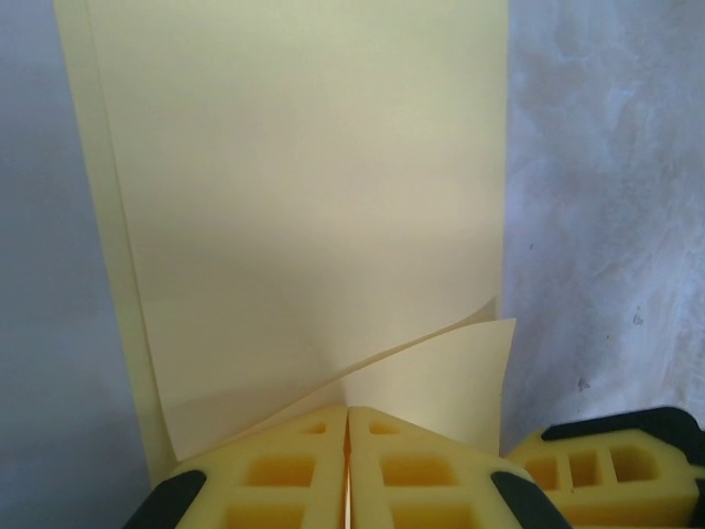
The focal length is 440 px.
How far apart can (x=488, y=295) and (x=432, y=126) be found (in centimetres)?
5.1

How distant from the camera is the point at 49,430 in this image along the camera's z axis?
0.061 m

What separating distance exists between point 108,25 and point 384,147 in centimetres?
5.2

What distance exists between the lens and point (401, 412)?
0.107m

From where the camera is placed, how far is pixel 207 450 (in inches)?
3.02

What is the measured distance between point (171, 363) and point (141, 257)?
0.71 inches

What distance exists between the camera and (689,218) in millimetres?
224

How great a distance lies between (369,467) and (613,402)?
0.185 meters

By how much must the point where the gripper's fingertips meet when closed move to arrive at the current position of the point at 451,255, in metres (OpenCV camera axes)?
(0.026, -0.038, 0.015)

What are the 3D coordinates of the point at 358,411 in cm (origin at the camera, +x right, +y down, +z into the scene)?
(0.3, 2.8, 8.5)

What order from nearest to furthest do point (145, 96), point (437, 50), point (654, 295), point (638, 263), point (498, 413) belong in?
point (145, 96)
point (437, 50)
point (498, 413)
point (638, 263)
point (654, 295)

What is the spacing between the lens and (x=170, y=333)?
69 mm

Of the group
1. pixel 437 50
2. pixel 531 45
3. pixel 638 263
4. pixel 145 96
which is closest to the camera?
pixel 145 96

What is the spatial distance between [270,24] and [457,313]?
0.080 meters

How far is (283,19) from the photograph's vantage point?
0.238ft

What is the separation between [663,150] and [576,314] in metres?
0.091

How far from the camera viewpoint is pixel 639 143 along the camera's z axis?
0.559 ft

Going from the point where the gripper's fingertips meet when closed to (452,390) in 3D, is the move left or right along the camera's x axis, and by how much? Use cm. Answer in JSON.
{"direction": "right", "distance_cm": 2.8}

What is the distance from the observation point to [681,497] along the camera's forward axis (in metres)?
0.093

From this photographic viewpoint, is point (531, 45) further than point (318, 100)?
Yes

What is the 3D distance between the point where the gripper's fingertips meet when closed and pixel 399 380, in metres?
0.018

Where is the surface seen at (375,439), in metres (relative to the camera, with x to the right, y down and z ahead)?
(0.005, 0.029, 0.074)

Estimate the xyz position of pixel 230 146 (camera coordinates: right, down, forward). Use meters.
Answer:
(-0.019, -0.020, 0.070)

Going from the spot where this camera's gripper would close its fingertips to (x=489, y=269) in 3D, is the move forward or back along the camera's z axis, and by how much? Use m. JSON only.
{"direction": "forward", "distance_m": 0.027}

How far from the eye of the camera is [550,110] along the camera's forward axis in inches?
4.99

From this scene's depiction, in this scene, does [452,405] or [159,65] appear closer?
[159,65]

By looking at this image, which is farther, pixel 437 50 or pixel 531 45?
pixel 531 45
